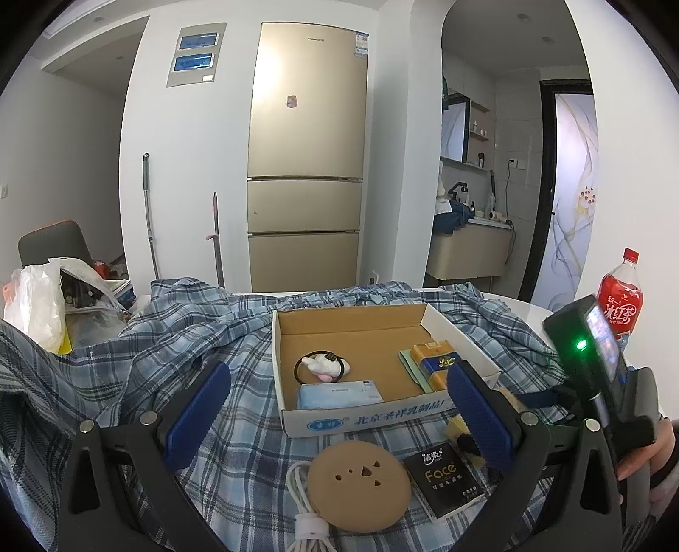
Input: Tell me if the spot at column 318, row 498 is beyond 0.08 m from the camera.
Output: yes
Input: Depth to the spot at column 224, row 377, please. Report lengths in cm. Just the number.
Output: 9.9
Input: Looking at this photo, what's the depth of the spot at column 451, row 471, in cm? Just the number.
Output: 15.2
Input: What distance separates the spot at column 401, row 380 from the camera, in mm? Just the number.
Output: 289
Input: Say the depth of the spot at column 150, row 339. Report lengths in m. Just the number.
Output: 0.268
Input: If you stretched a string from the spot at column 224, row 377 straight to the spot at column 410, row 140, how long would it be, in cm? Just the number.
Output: 142.5
